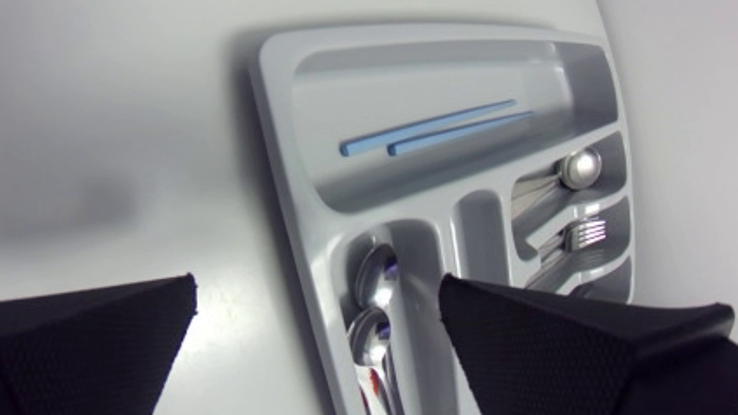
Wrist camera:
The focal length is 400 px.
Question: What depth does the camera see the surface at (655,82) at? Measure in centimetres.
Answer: It's roughly 48.0 centimetres from the lens.

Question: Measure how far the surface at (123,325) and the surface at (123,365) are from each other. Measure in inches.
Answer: I'd say 0.4 inches.

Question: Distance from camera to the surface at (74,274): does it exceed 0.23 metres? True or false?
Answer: False.

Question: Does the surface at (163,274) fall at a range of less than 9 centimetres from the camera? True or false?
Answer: False.

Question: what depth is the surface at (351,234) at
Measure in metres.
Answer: It's about 0.171 metres away.

